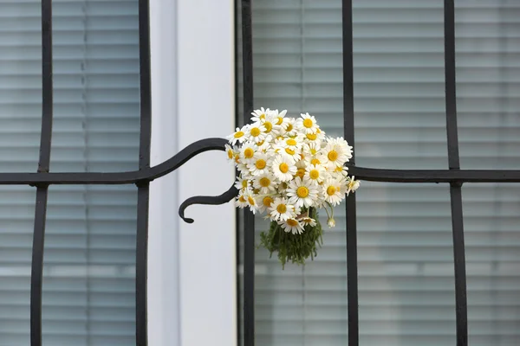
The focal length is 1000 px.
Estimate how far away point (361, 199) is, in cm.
173.5
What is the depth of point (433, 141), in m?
1.732
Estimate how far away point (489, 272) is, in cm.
172.9
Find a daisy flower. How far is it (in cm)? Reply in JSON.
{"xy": [302, 192], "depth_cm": 139.1}
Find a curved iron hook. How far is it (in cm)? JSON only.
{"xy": [207, 201], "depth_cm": 149.1}
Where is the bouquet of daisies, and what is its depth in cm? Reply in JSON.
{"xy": [290, 179], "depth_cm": 138.5}
